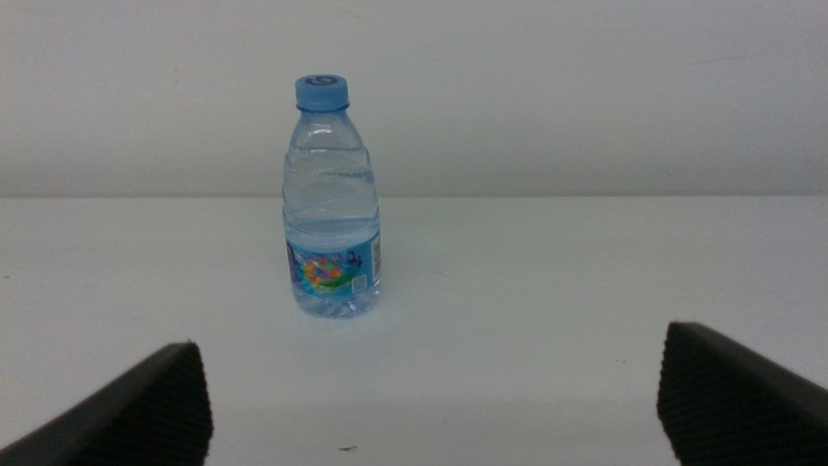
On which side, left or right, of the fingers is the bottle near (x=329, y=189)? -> Left, judging by the image.
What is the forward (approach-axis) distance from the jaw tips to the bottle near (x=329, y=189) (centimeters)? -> Approximately 24.8 cm.
